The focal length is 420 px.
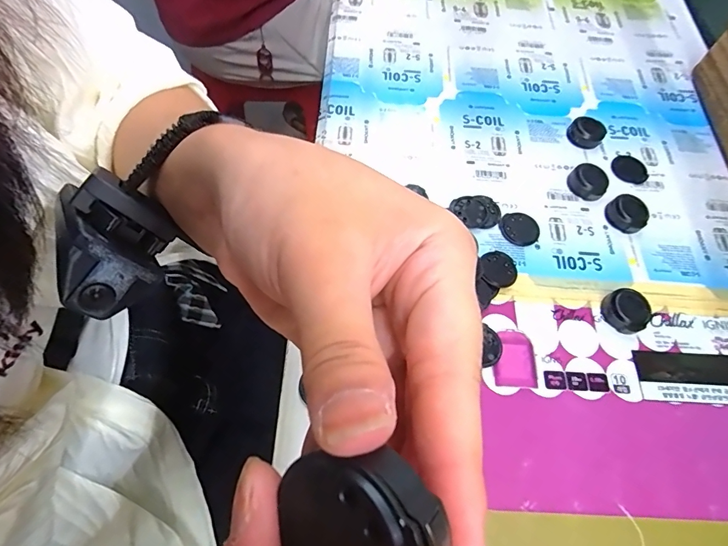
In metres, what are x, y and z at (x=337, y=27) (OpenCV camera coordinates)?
(-0.026, -0.248, 0.427)

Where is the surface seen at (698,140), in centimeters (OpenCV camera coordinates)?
(30.4, -12.0, 38.4)

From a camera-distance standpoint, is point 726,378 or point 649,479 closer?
point 649,479

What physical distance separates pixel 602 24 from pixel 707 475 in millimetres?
444

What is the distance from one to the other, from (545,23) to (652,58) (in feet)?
0.373

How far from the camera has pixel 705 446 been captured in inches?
10.52

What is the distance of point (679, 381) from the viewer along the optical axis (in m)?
0.284

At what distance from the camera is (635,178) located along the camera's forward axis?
362 mm

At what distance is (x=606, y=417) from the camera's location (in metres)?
0.272

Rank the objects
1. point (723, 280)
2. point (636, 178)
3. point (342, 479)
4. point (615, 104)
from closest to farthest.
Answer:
point (342, 479) → point (723, 280) → point (636, 178) → point (615, 104)

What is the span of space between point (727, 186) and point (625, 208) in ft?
0.353

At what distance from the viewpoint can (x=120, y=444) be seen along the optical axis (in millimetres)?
279

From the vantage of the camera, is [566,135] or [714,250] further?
[566,135]

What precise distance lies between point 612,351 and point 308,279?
0.911ft

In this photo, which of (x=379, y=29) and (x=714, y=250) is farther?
(x=379, y=29)

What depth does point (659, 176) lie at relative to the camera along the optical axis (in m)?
0.364

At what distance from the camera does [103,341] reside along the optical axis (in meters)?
0.289

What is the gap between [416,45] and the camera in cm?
42.4

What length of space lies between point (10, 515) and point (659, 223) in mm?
456

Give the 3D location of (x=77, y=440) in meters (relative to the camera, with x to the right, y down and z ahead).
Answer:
(-0.183, 0.107, 0.270)

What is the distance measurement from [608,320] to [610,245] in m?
0.064

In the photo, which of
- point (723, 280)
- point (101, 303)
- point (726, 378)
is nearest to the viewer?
point (101, 303)

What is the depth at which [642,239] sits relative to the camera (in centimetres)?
33.3
